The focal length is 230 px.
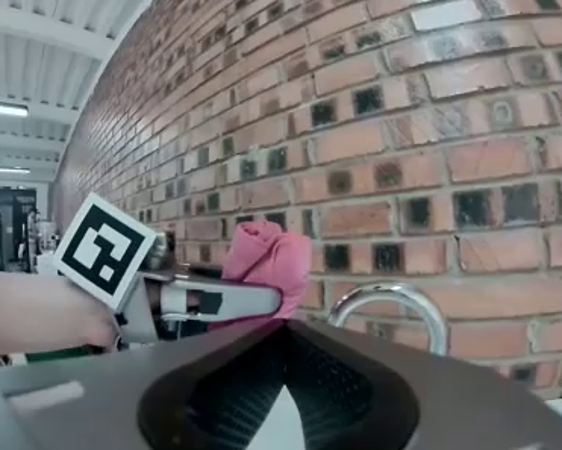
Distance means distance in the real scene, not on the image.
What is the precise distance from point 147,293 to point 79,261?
56 millimetres

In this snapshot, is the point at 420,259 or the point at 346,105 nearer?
the point at 420,259

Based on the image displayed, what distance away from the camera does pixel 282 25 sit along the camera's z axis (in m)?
0.394

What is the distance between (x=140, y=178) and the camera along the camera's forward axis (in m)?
0.783

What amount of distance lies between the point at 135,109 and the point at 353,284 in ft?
3.567

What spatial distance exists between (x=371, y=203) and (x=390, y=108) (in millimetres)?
147

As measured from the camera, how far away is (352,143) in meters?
0.334

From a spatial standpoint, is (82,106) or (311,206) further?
(82,106)

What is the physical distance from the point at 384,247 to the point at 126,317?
1.034ft

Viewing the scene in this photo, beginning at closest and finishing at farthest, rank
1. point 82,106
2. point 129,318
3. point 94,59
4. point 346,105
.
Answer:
1. point 129,318
2. point 346,105
3. point 94,59
4. point 82,106

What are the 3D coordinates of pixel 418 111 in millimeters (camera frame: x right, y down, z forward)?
(196, -160, 273)

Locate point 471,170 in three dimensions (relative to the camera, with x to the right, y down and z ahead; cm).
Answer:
(24.9, -6.8, 24.1)

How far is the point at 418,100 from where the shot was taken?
0.889 ft

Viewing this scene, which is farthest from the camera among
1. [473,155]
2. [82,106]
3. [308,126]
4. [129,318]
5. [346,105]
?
[82,106]

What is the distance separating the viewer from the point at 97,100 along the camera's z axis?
141.8 cm

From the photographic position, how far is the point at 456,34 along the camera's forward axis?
0.727ft

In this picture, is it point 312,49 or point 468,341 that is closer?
point 468,341

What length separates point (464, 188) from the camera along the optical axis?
0.249 m

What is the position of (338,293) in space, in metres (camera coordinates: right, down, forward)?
(0.093, 0.111, 0.360)

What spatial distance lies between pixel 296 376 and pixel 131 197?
3.237 feet

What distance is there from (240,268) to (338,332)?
0.439ft

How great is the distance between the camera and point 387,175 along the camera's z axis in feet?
1.009

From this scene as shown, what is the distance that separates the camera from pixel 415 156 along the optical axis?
0.283 metres
